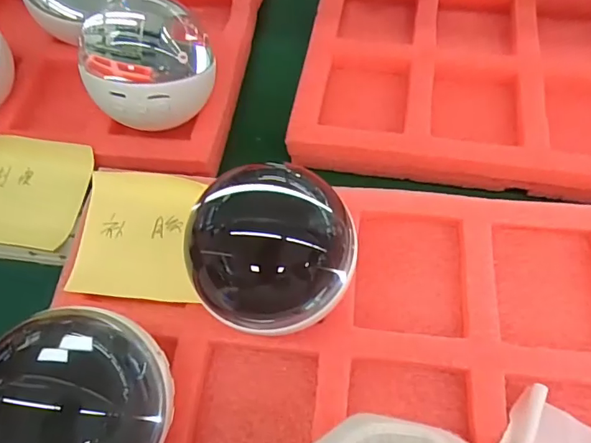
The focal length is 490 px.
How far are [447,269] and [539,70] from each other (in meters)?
0.16

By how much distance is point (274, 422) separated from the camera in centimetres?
22.8

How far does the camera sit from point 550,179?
284mm

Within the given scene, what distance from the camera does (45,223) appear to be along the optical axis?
292 millimetres

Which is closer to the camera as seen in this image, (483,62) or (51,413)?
(51,413)

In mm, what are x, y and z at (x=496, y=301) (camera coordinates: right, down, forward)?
(99, 39, 242)

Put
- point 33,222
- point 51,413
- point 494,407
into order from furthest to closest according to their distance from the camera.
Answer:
point 33,222, point 494,407, point 51,413

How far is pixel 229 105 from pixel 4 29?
0.19m

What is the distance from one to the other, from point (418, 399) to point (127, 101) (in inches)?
8.50

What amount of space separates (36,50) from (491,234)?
0.32 meters

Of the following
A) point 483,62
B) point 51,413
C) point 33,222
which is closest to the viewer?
point 51,413

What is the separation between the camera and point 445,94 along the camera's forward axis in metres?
0.32

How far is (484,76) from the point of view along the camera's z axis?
0.32 m

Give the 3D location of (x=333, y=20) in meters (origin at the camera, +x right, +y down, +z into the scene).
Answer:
(0.027, -0.146, 0.358)

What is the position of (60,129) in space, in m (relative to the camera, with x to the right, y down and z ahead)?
(-0.152, -0.059, 0.318)

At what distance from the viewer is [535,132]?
29.3 cm

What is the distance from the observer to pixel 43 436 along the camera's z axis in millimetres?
175

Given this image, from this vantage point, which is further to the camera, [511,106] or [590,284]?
[511,106]

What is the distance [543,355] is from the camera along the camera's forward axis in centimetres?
23.0

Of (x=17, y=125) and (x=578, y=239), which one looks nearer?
(x=578, y=239)

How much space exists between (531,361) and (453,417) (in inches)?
1.77

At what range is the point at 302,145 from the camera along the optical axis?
0.976ft

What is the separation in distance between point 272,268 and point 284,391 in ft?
0.22
